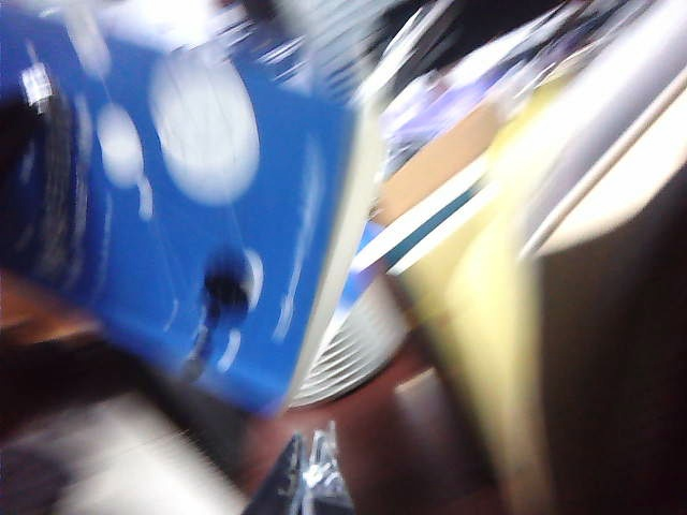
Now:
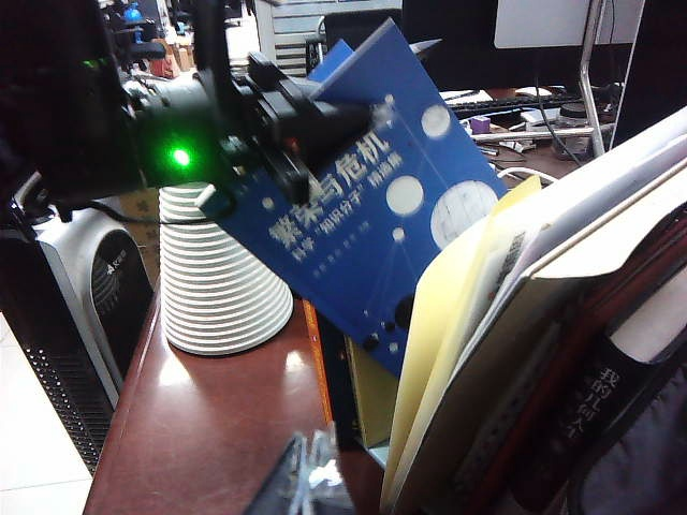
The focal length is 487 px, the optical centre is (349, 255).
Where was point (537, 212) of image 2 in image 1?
[534, 154]
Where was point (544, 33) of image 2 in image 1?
out of view
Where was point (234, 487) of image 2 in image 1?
out of view
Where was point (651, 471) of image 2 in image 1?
out of view
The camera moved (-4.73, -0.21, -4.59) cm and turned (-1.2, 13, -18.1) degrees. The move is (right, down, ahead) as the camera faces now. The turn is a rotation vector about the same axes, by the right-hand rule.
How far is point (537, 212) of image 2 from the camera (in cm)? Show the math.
Same point in image 1: (534, 154)
Lens distortion: small
With the camera's turn undone = (534, 154) rotated by (1.2, -13, 18.1) degrees = (440, 192)
Disparity in x = 440 - 537 = -97 px
Pixels from centre = 440 - 349 = 91 px
Depth = (focal length × move right - pixels from centre × move ahead) / disparity = (487 × (-4.73) - 91 × (-4.59)) / (-97) = (-2303.51 - (-417.69)) / (-97) = -1885.82 / (-97) = 19.4 cm
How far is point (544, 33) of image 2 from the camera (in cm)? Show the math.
Same point in image 1: out of view, so can't triangulate
Estimated depth ≈ 96.7 cm
